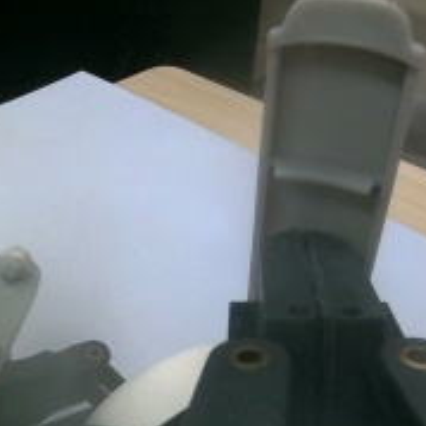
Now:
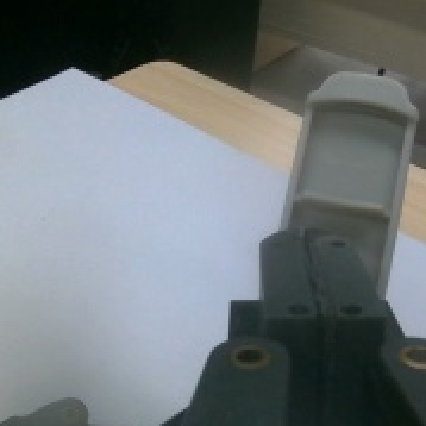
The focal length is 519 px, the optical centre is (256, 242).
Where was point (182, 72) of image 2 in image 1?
[185, 77]
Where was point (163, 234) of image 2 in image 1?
[169, 221]
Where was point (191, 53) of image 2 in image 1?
[193, 60]
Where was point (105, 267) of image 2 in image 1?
[116, 251]
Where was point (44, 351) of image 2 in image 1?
[59, 324]
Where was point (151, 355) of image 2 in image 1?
[159, 329]
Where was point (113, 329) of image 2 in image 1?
[123, 305]
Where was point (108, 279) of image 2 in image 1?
[118, 261]
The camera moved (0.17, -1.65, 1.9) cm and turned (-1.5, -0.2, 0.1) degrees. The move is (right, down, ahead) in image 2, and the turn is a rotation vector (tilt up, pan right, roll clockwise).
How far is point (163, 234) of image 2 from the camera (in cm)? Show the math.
Same point in image 1: (169, 221)
Lens distortion: small
Without the rotation = (169, 221) rotated by (1.5, 0.2, -0.1) degrees = (171, 208)
Parallax in y = 208 - 234 = -26 px
Pixels from centre = 208 - 242 = -34 px
Depth = (focal length × move down - pixels from centre × move ahead) / parallax = (519 × (-1.65) - (-34) × 1.9) / (-26) = (-856.35 - (-64.6)) / (-26) = -791.75 / (-26) = 30.5 cm
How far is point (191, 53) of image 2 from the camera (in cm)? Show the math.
Same point in image 1: (193, 60)
Lens distortion: small
Without the rotation = (193, 60) rotated by (1.5, 0.2, -0.1) degrees = (194, 45)
Parallax in y = 45 - 53 = -8 px, too small to triangulate
Depth by eye ≈ 112.5 cm
